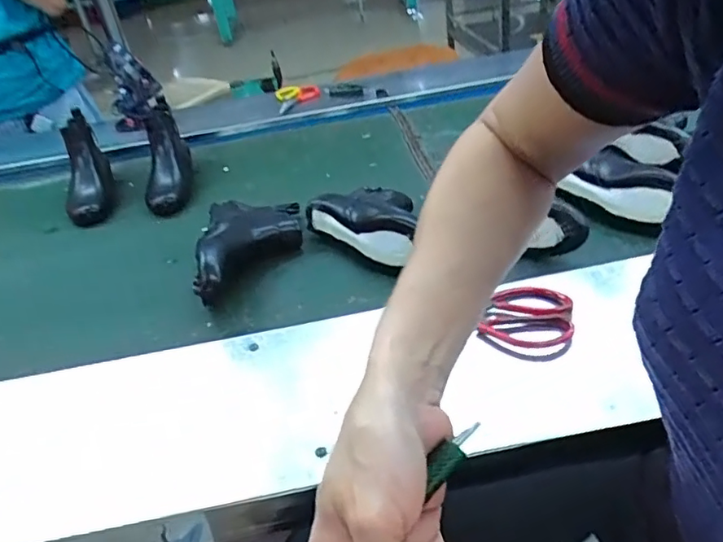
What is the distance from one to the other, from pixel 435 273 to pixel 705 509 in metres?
0.169

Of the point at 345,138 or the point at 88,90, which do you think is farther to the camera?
the point at 88,90

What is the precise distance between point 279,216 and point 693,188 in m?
0.739

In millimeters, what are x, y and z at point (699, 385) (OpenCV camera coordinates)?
(130, 44, 215)

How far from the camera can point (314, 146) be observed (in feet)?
4.077

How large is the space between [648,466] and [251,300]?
0.501 metres

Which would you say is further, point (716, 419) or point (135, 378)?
point (135, 378)

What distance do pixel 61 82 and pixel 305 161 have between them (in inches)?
32.12

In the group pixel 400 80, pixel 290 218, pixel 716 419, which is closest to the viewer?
pixel 716 419

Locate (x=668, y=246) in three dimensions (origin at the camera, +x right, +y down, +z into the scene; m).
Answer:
(0.126, -0.010, 0.230)

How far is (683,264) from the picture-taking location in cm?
22.1

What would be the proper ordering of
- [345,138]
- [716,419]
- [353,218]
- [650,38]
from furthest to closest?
[345,138] → [353,218] → [650,38] → [716,419]

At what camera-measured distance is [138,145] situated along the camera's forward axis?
1310 mm

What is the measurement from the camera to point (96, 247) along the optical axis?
1032 mm

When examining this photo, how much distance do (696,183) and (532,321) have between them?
42.6 cm

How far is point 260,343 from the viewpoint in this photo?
27.23 inches

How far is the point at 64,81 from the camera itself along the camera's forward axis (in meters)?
1.516

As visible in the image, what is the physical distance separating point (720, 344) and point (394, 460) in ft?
0.448

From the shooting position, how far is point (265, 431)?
74.9cm

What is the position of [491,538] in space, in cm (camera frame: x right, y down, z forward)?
(11.1, 22.8, 47.7)

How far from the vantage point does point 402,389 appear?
0.892 ft

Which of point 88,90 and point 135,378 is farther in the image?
point 88,90

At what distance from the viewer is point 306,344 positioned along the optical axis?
712 millimetres
